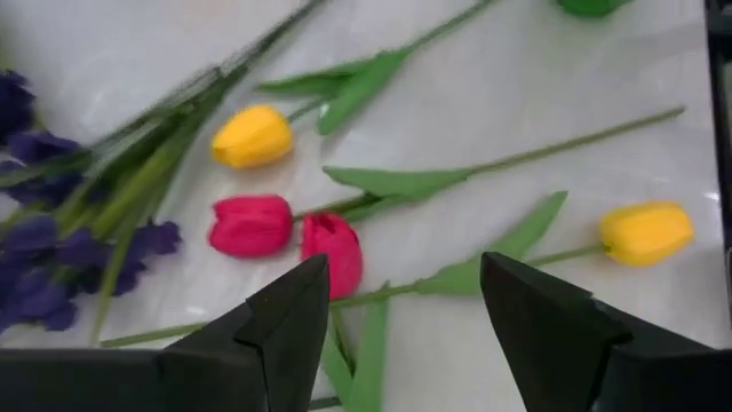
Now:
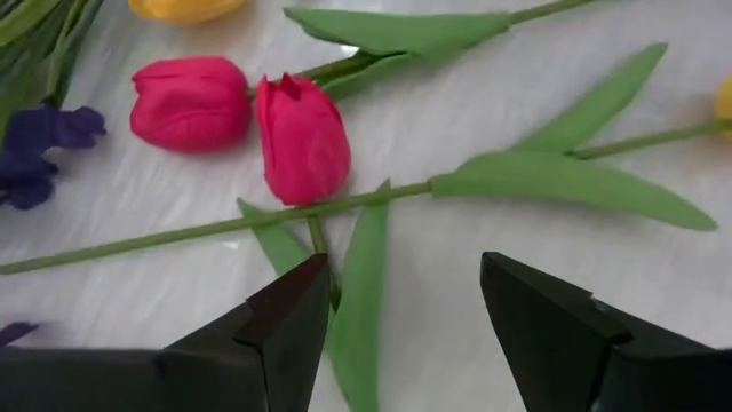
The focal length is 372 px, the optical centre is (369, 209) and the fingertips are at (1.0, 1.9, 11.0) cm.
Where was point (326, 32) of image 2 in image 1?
[347, 181]
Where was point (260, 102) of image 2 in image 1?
[306, 230]
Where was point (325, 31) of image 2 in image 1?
[346, 180]
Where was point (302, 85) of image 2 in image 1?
[335, 221]
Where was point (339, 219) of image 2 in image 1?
[353, 310]
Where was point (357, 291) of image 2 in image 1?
[367, 361]
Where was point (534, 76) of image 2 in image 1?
[485, 209]
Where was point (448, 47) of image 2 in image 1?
[428, 191]
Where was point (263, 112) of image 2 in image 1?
[308, 237]
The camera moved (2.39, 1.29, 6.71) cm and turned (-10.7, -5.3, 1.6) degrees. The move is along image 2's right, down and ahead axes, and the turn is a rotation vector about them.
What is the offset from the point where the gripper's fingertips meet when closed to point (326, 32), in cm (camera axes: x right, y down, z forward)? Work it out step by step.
Same point in image 1: (347, 181)
Lens distortion: small
Without the rotation = (347, 181) rotated by (10.7, 5.3, -1.6) degrees = (380, 110)
Disparity in y = 110 − 32 = 78 px
Pixels from centre = 110 − 209 = -99 px
Depth = (focal length × move down − pixels from centre × move ahead) ÷ disparity = (372 × 1.29 − (-99) × 6.71) ÷ 78 = (479.88 − (-664.29)) ÷ 78 = 1144.17 ÷ 78 = 14.7 cm
Right of the camera = (x − centre x) × depth ÷ focal length = (326 − 369) × 14.7 ÷ 372 = -1.7 cm
Down from the camera = (y − centre y) × depth ÷ focal length = (32 − 209) × 14.7 ÷ 372 = -7.0 cm
Offset = (right, down, depth) − fingertips = (-1.7, -7.0, 14.7) − (1.0, 1.9, 11.0) = (-2.7, -8.9, 3.7) cm
Between the fingers? no
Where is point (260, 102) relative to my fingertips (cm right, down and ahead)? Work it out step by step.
Same point in image 1: (306, 230)
Lens distortion: small
Without the rotation = (306, 230) rotated by (10.7, 5.3, -1.6) degrees = (340, 162)
Disparity in x = 340 − 260 = 80 px
Pixels from centre = 340 − 369 = -29 px
Depth = (focal length × move right − pixels from centre × move ahead) ÷ disparity = (372 × 2.39 − (-29) × 6.71) ÷ 80 = (889.08 − (-194.59)) ÷ 80 = 1083.67 ÷ 80 = 13.5 cm
Right of the camera = (x − centre x) × depth ÷ focal length = (260 − 369) × 13.5 ÷ 372 = -4.0 cm
Down from the camera = (y − centre y) × depth ÷ focal length = (102 − 209) × 13.5 ÷ 372 = -3.9 cm
Offset = (right, down, depth) − fingertips = (-4.0, -3.9, 13.5) − (1.0, 1.9, 11.0) = (-5.0, -5.8, 2.5) cm
Between the fingers? no
